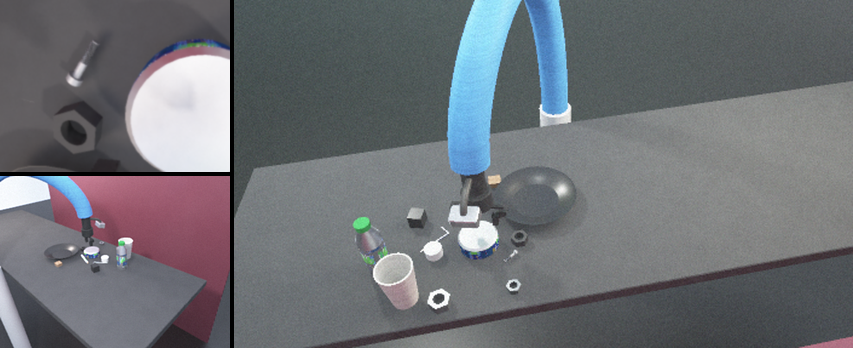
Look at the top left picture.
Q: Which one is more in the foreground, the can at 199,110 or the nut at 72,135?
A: The can
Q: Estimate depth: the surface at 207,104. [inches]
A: 4.5 inches
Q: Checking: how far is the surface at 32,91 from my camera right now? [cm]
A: 18.5 centimeters
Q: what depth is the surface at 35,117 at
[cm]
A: 19.3 centimeters
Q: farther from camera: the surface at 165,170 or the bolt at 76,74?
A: The bolt at 76,74
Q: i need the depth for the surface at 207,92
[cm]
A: 11.3 centimeters
